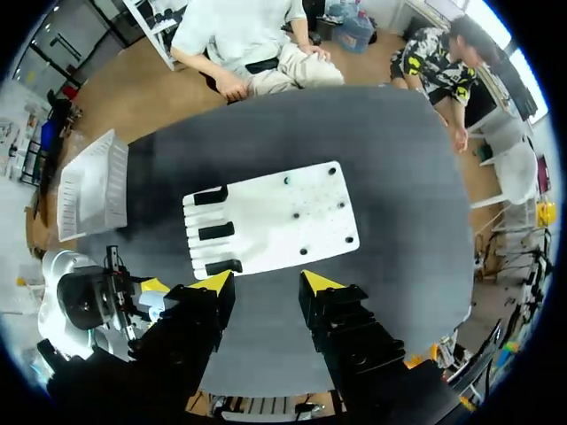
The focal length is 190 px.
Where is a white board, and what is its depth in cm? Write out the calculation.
Position in the image: (292, 217)
Endpoints: (259, 178), (279, 268)
Apparent size = sqrt((279 - 259)^2 + (268 - 178)^2) = 92 px
Physical size: about 15.9 cm
Depth = focal length * physical size / apparent size = 190 * 15.9 / 92 = 32.8 cm
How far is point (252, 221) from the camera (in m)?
0.315
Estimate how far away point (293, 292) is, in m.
0.297
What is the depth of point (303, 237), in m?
0.305
